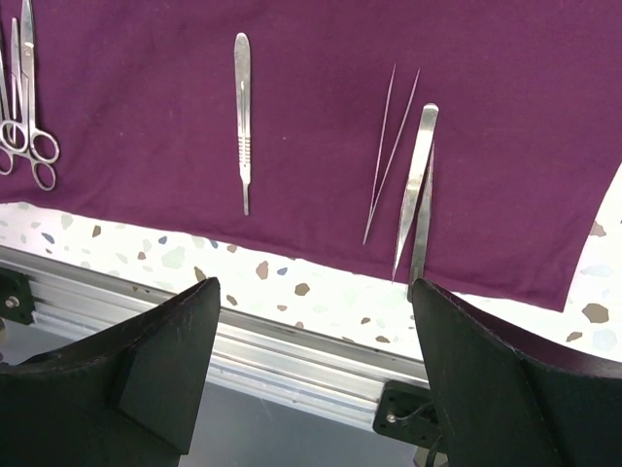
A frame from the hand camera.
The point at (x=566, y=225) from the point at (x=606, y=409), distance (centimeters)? approx 25.6 centimeters
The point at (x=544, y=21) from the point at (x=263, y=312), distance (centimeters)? approx 31.1 centimeters
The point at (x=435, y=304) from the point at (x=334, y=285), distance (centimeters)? approx 22.1 centimeters
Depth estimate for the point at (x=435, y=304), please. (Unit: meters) 0.120 meters.
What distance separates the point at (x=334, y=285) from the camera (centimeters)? Looks like 33.8 centimeters.
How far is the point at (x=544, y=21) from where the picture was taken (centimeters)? That's 22.0 centimeters.
